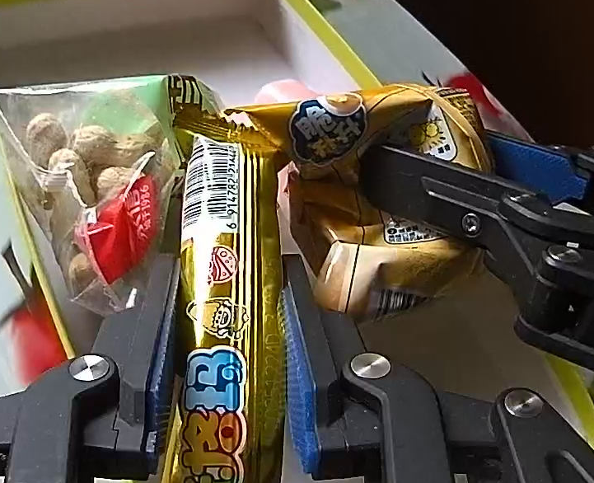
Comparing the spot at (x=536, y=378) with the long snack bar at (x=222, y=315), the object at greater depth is the spot at (x=536, y=378).
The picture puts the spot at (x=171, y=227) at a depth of one hundred thirty-three millimetres.
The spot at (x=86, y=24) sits one hundred ninety-nine millimetres from the camera.
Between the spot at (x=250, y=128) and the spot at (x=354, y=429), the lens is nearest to the spot at (x=354, y=429).
